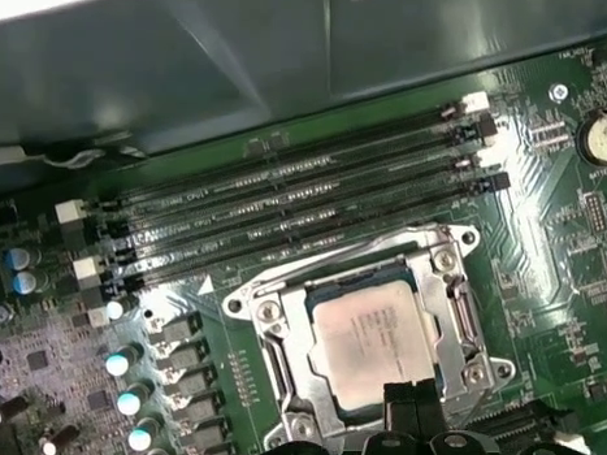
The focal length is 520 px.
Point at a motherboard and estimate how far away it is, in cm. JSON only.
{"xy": [193, 310], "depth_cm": 19.5}
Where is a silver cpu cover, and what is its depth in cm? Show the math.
Pixel: (351, 320)
Opposite edges: (268, 369), (476, 314)
Size in the image = sqrt((476 - 268)^2 + (369 - 314)^2) = 215 px
Physical size ≈ 8.2 cm
Distance = focal length * physical size / size in the image = 520 * 8.2 / 215 = 19.8 cm
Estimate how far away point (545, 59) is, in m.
0.209
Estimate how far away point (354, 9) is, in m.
0.105
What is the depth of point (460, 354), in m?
0.199
